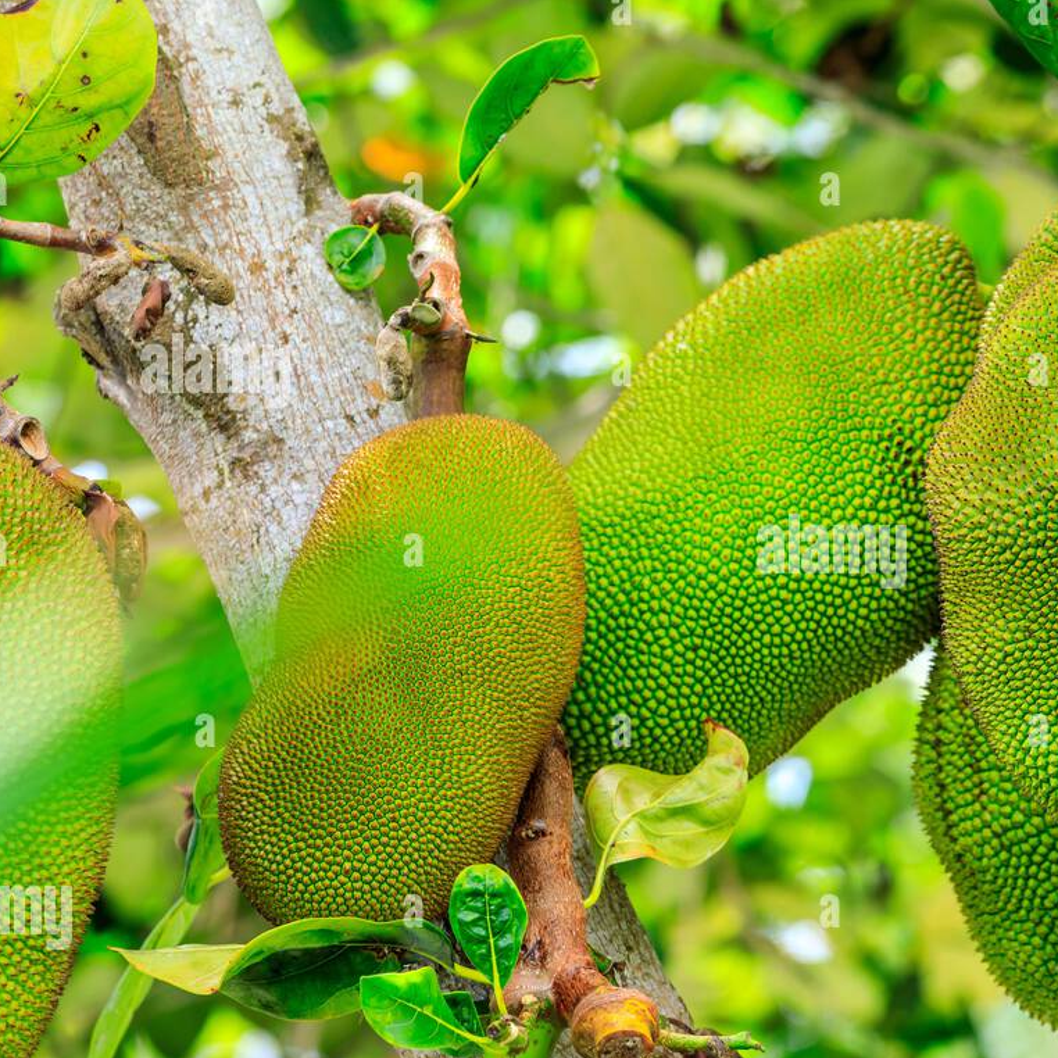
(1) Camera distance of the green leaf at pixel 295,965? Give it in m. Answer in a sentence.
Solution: It's roughly 1.33m from the lens.
